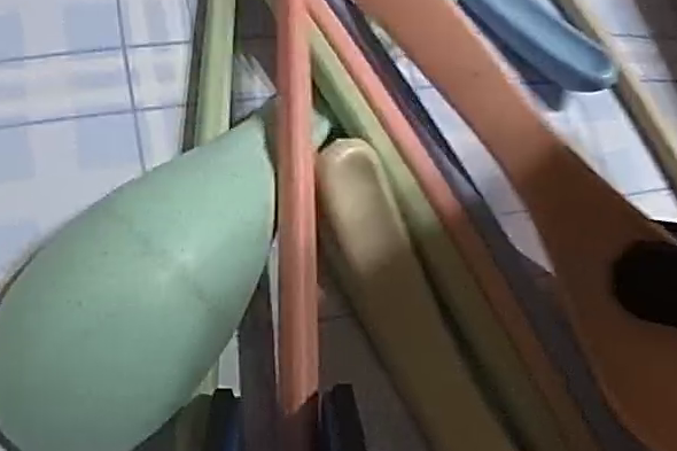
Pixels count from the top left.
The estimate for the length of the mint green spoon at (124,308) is 7.2 cm.
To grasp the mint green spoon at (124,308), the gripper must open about 3.6 cm.
